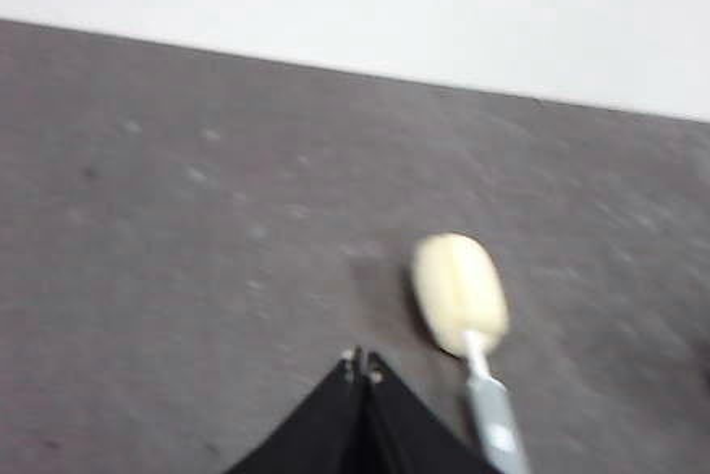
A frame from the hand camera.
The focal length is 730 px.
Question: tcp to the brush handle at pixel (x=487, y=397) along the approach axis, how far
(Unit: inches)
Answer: 10 inches

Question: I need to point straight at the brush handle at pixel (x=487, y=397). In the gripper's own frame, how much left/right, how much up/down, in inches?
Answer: 3 inches to the right, 6 inches down

